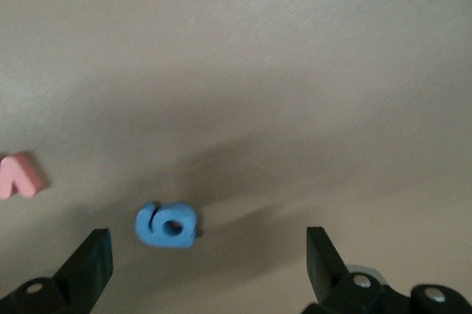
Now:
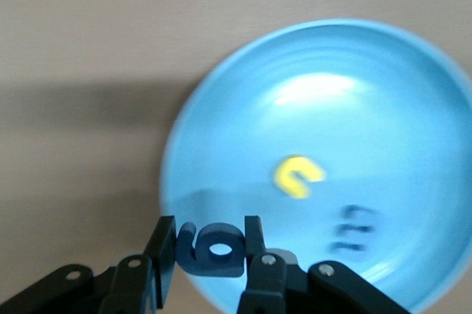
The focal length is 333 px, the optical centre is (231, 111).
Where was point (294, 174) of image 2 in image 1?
out of view
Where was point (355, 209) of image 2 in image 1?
out of view
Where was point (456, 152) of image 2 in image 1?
out of view
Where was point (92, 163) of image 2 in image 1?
out of view
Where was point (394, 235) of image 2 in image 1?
out of view
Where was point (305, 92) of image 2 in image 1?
out of view
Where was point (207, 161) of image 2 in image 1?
out of view
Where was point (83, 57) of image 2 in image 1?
out of view
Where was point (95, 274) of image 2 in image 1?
on the gripper
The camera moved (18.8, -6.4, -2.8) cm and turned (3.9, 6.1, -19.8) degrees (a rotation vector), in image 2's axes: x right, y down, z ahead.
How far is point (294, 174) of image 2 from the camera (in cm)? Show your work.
Match in image 1: out of view, so can't triangulate
Depth by eye ≈ 20.8 cm
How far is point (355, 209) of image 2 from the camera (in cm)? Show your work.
Match in image 1: out of view, so can't triangulate
Depth by eye ≈ 21.3 cm
